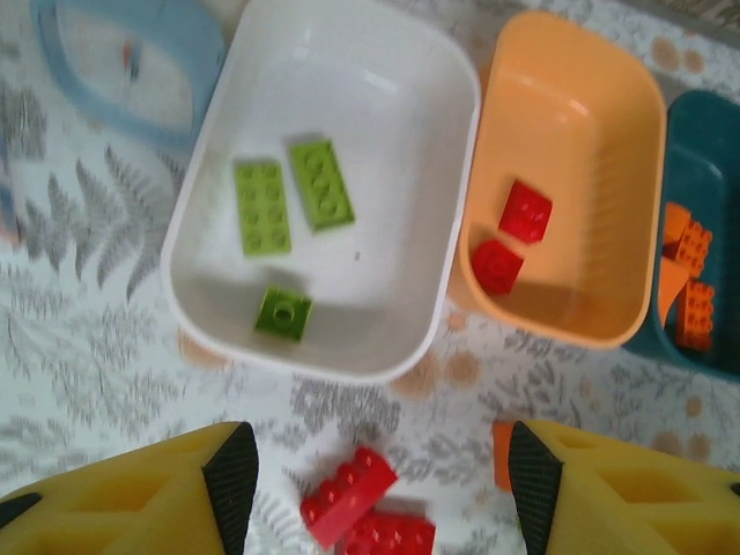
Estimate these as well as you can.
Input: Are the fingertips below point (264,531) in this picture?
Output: No.
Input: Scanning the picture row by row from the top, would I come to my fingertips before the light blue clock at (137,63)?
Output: No.
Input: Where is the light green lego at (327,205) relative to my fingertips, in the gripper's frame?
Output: Go 3.6 cm to the left, 2.1 cm down and 24.2 cm forward.
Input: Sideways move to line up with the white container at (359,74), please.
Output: 1.5 cm to the left, more or less.
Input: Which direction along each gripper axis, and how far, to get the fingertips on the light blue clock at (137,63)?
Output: Measured from the fingertips in the gripper's frame, the light blue clock at (137,63) lies 13.3 cm to the left, 7.1 cm up and 20.2 cm forward.
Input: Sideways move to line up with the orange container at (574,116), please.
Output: 18.1 cm to the right, more or less.
